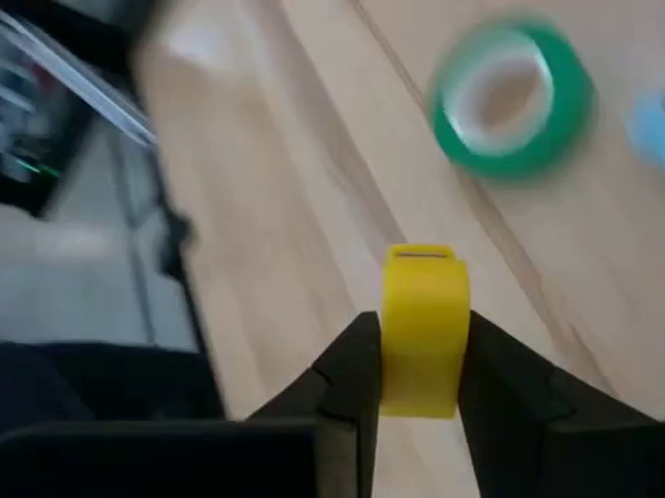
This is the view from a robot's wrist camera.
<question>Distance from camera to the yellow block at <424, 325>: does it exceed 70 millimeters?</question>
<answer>Yes.</answer>
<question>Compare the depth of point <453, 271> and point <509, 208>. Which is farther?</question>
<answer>The more distant is point <509, 208>.</answer>
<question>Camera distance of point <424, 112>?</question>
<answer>I'd say 227 millimeters.</answer>
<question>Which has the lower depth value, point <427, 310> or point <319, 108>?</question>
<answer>Looks like point <427, 310>.</answer>
